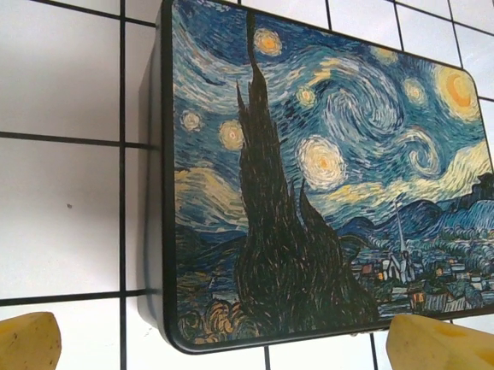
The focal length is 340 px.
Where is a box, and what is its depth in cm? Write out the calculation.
Pixel: (314, 171)
Opposite edges: (316, 27), (316, 337)
Span in the image = 337 - 27 = 310 px
Actual span ≈ 17.5 cm
Depth = focal length × actual span / span in the image = 340 × 17.5 / 310 = 19.2 cm
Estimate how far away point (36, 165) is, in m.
0.21
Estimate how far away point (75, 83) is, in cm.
22.9
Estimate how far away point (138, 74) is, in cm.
24.7
